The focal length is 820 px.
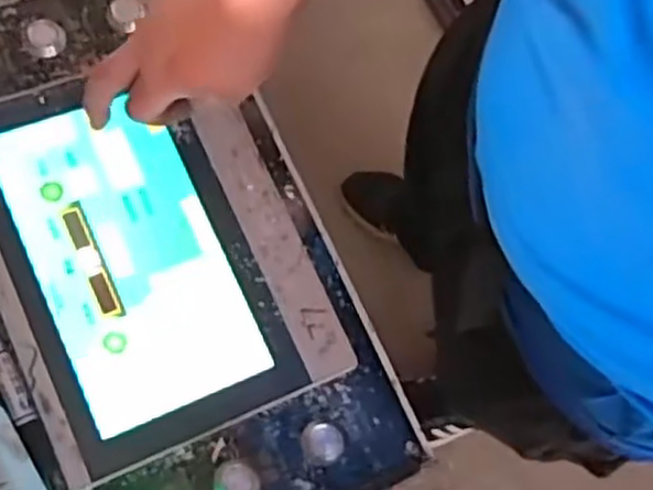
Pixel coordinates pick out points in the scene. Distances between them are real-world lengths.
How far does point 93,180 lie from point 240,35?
157mm

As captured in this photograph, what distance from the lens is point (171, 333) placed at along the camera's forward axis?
55.1 cm

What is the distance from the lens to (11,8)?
58.5cm

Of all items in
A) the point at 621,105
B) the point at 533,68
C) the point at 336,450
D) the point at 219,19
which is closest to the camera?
the point at 621,105

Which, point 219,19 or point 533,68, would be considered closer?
point 533,68

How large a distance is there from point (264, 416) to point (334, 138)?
962mm

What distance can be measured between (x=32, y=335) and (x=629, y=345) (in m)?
0.353

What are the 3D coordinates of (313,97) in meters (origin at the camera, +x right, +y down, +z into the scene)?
(-0.028, -0.259, 1.446)

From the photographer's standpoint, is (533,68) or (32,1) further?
(32,1)

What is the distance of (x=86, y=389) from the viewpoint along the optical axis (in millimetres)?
524

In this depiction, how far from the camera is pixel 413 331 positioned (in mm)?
1511

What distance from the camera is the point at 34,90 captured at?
56.5 cm

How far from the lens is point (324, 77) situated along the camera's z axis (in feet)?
4.717

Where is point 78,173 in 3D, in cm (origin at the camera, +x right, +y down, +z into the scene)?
(-17.6, -5.1, 56.1)

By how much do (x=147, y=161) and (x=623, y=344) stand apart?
334 mm

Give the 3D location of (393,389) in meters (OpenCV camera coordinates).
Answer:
(0.046, 0.102, 0.588)

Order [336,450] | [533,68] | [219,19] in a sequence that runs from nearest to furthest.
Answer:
[533,68] < [219,19] < [336,450]

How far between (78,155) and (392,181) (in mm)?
909

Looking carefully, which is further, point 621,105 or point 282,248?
point 282,248

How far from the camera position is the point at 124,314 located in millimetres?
544

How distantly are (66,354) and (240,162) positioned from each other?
185 mm

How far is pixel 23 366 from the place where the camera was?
51.0cm

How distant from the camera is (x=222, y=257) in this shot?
57.4 centimetres
